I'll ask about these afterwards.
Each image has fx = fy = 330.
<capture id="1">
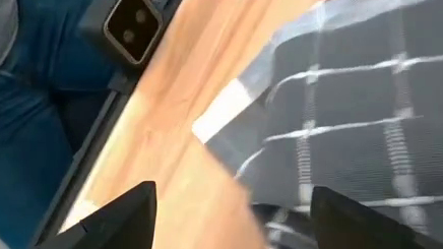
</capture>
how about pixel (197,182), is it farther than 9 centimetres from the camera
yep
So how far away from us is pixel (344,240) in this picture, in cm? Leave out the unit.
8.6
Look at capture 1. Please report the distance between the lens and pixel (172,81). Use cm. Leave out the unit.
24.8
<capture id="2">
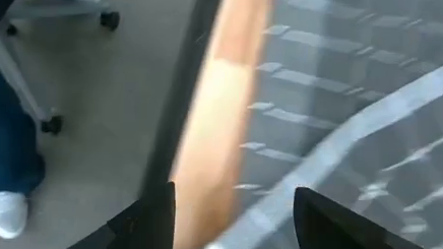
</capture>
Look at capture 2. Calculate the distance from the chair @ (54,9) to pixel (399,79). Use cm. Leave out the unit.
107.0
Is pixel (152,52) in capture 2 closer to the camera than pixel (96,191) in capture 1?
nope
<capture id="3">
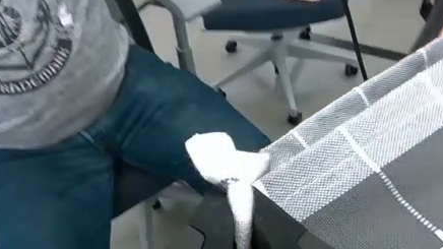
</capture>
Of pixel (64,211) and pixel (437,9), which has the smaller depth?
pixel (437,9)
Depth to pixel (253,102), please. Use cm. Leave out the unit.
159.9
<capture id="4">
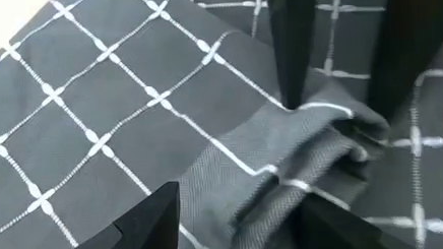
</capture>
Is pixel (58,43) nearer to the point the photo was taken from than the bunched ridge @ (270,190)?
nope
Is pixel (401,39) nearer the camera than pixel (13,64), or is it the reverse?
pixel (401,39)
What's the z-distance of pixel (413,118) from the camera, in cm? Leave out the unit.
12.5
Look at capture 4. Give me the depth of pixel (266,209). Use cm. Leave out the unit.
10.5
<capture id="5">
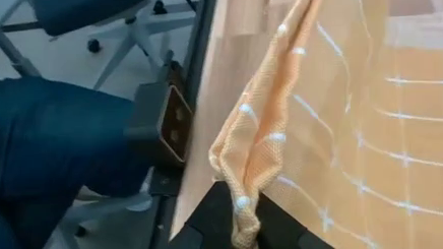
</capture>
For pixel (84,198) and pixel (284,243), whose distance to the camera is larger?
pixel (84,198)
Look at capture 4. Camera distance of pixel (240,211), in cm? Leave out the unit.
10.5
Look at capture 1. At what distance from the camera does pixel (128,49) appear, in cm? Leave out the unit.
23.8
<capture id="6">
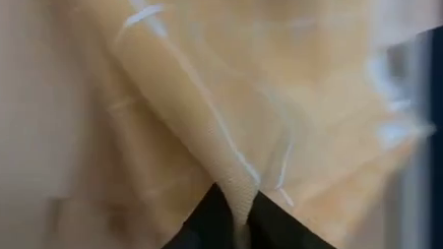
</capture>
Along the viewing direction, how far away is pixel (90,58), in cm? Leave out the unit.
11.3
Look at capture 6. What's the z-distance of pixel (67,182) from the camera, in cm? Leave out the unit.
10.3
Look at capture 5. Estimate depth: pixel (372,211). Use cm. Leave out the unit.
18.9
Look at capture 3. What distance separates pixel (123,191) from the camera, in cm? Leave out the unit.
75.5
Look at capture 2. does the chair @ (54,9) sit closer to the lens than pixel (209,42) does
nope
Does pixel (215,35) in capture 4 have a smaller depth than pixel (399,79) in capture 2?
yep
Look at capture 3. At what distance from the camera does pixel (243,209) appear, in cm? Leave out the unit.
8.6
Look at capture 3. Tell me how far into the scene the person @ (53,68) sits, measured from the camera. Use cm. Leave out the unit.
53.8
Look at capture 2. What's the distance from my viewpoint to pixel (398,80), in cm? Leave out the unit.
26.7
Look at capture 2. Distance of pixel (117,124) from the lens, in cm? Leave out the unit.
104.5
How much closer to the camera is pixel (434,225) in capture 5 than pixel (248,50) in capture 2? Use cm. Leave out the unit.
7.5
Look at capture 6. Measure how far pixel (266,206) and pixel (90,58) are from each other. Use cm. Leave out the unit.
7.8
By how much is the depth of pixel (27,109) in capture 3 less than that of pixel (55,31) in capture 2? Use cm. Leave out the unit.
53.2
